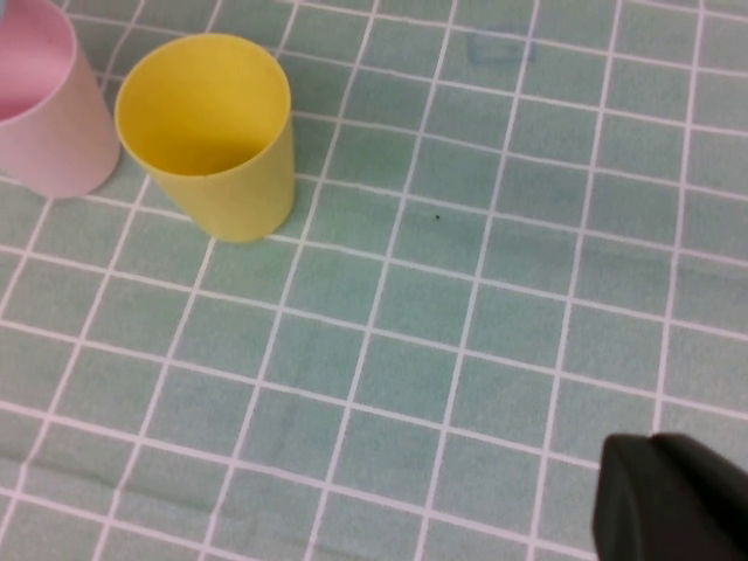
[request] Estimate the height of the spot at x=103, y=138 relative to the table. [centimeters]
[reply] 3.3
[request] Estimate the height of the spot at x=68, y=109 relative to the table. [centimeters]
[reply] 7.2
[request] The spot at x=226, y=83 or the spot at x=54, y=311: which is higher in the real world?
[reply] spot at x=226, y=83
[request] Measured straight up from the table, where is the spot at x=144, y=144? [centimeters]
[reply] 6.6
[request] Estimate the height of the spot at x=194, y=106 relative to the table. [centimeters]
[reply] 5.2
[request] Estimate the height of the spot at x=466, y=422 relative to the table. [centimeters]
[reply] 0.0
